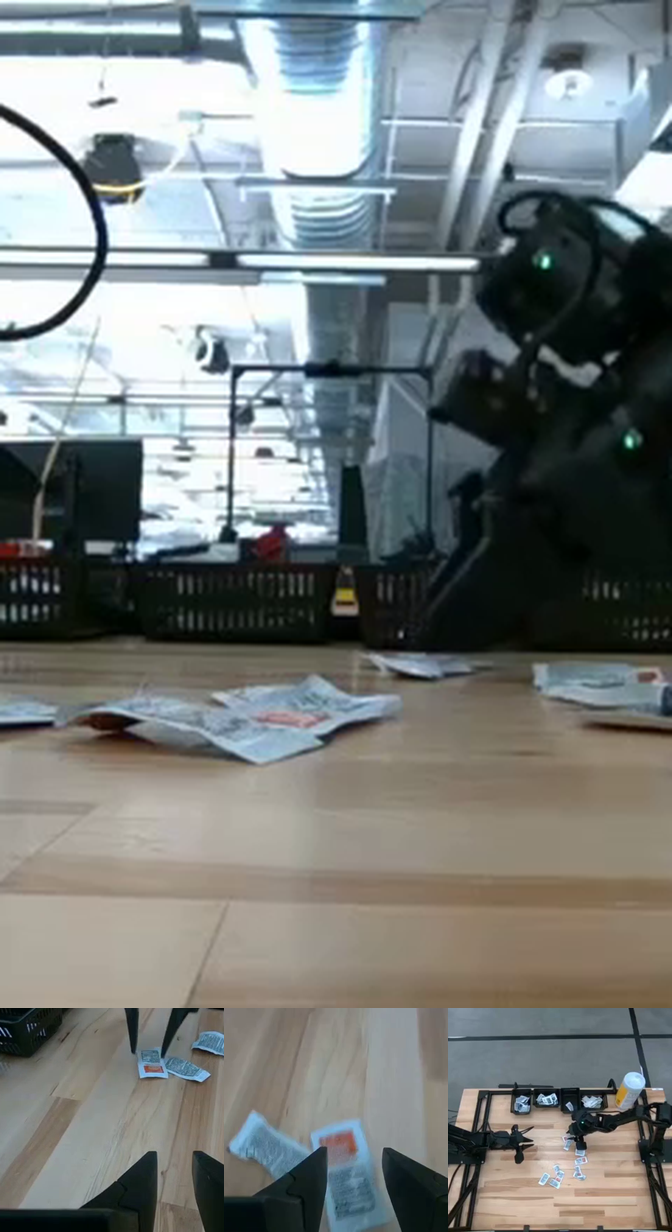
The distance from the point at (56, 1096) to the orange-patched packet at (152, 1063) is 5 inches.
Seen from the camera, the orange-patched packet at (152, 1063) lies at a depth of 11 inches.
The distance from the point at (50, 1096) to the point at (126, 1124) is 4 inches.
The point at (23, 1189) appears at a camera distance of 8 inches.
